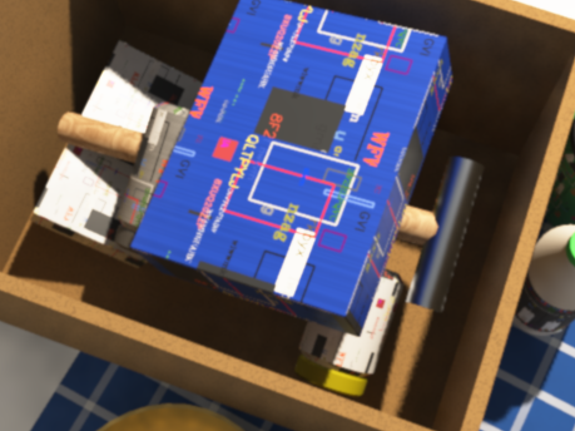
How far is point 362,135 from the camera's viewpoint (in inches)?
23.78

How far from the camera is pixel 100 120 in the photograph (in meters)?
0.750

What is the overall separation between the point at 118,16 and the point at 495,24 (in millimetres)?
366

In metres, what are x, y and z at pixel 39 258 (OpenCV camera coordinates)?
(-0.209, 0.036, 0.802)

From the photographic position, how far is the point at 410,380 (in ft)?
2.486

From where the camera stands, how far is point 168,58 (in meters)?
0.858

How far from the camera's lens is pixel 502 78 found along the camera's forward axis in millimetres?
702

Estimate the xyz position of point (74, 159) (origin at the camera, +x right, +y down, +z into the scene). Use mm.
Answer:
(-170, -45, 756)

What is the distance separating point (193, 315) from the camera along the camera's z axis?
2.565 ft

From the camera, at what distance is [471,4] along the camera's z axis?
627 millimetres

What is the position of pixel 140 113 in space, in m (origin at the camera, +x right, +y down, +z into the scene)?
(-0.122, -0.085, 0.780)

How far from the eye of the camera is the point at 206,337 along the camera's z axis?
775 millimetres

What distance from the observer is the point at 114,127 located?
740mm
